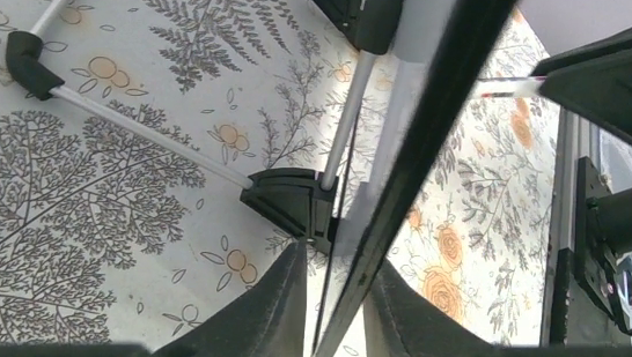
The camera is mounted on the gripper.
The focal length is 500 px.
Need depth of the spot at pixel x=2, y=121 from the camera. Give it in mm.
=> About 174 mm from the camera.
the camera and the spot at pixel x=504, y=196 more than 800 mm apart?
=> No.
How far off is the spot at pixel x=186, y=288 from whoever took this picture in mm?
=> Estimated at 195 mm.
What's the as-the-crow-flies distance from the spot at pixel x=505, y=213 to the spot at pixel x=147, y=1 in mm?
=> Straight line: 305 mm.
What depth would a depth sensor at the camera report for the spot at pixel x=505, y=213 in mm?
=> I'd estimate 399 mm.
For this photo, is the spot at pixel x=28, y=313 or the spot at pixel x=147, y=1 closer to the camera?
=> The spot at pixel x=28, y=313 is closer to the camera.
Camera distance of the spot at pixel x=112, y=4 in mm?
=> Roughly 222 mm.
